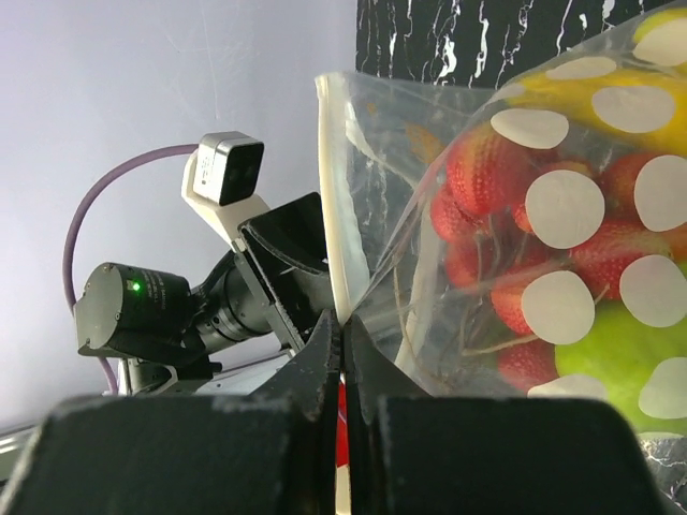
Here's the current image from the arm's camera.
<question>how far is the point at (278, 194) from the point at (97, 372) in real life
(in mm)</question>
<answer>492 mm</answer>
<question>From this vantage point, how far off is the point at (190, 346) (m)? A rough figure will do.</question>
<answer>0.32 m</answer>
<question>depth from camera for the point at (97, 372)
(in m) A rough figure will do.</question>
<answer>0.80 m</answer>
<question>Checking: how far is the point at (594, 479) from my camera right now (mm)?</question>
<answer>30 mm</answer>
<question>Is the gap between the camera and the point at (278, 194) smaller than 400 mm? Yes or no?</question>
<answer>no</answer>
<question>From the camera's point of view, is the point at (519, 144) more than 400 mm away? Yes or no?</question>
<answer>no</answer>
